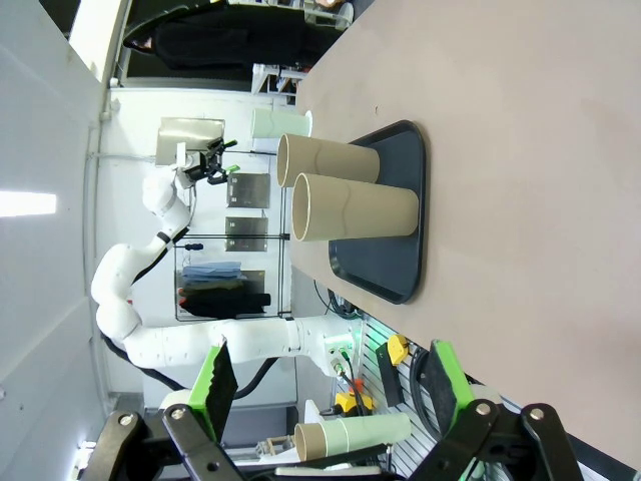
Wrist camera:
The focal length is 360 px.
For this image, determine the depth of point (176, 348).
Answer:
The depth is 91.6 cm.
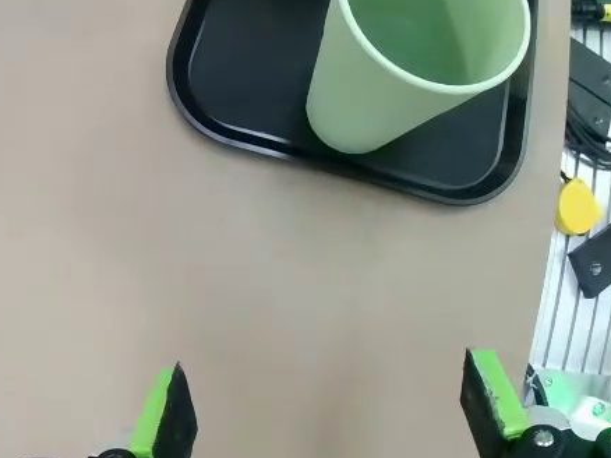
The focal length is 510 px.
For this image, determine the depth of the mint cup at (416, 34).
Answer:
The depth is 26.5 cm.
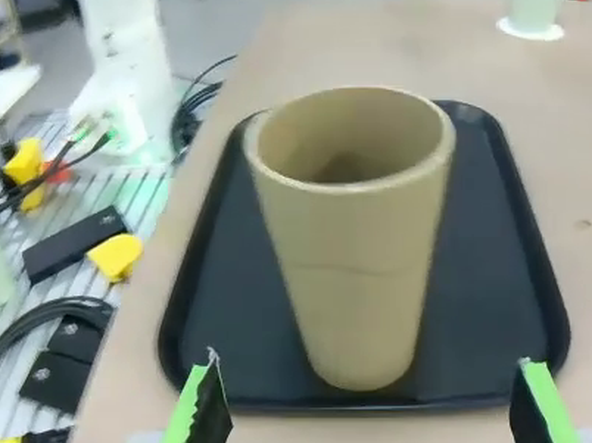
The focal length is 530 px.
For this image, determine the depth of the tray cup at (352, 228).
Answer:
The depth is 20.6 cm.
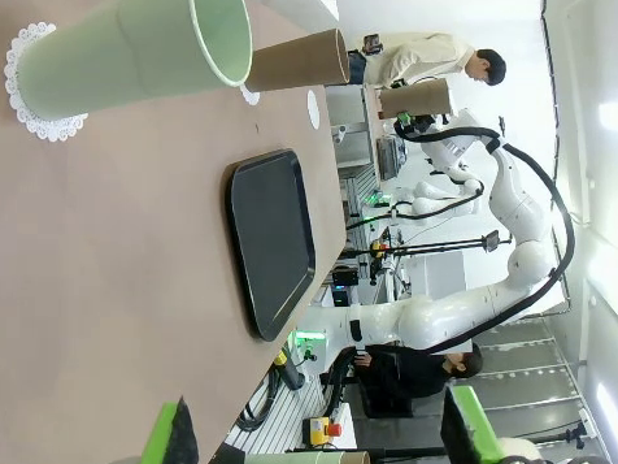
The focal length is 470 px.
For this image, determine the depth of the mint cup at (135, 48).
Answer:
The depth is 24.9 cm.
